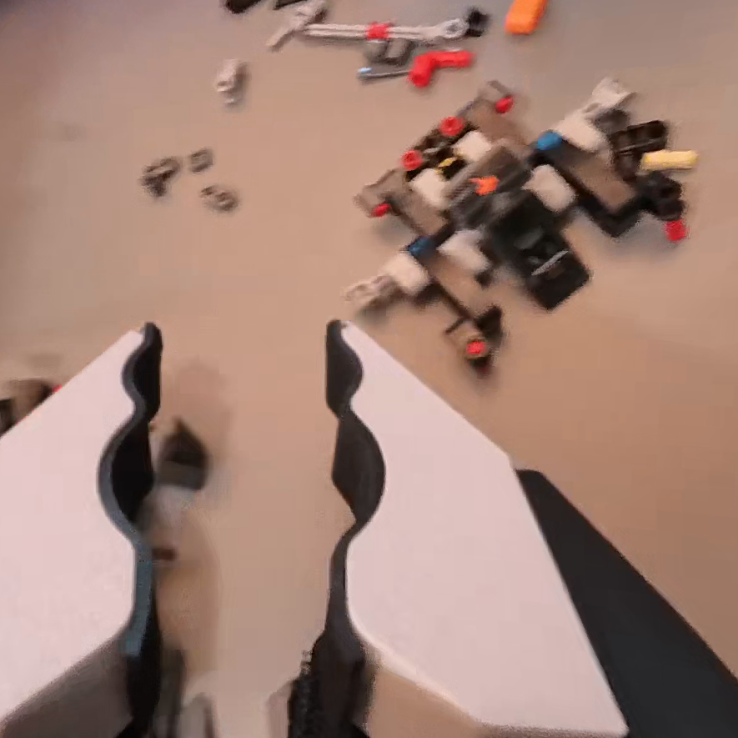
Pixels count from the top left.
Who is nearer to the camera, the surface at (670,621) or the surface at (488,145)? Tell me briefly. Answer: The surface at (670,621) sits closer.
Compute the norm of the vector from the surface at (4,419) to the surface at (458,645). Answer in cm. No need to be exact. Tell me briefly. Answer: My estimate is 21 centimetres.
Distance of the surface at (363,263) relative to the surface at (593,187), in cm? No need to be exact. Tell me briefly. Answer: roughly 7 centimetres
